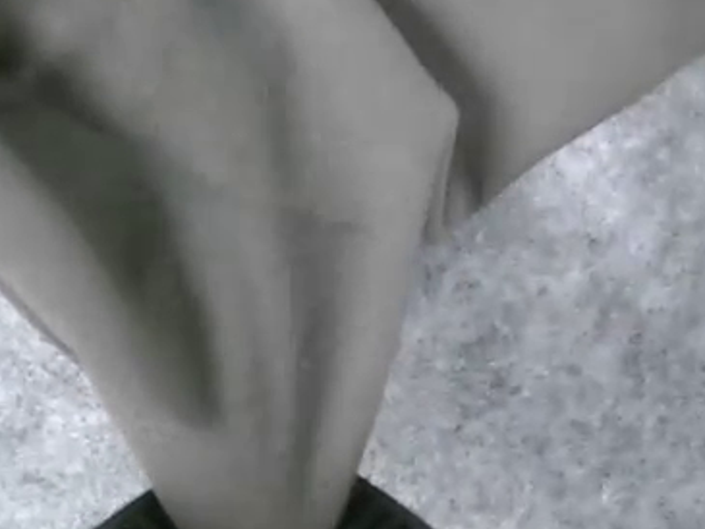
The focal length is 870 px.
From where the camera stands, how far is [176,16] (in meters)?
0.150

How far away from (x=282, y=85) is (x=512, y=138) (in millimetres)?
42

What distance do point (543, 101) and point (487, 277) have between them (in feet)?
0.119

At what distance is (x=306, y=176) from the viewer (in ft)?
0.503

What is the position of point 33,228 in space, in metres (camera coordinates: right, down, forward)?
(-0.053, -0.006, 0.144)

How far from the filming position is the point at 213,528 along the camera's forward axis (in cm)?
11.5

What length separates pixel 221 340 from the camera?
0.472 ft

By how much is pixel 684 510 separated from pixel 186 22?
0.145 metres

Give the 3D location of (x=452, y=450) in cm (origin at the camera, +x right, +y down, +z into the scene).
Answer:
(2.1, 3.9, 18.0)

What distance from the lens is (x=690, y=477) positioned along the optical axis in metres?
0.190

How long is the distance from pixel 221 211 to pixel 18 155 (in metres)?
0.034

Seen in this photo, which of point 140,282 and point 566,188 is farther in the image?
point 566,188

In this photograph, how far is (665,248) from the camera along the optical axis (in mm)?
179

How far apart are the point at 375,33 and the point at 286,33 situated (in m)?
0.015

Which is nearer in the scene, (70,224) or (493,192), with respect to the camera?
(70,224)

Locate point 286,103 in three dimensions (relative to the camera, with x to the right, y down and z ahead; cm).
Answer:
(-1.1, -2.8, 15.2)

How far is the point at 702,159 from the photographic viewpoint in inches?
6.98

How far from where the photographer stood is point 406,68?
154 mm

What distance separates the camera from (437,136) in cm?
15.6

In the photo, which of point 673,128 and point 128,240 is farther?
point 673,128

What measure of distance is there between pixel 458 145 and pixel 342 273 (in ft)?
0.103
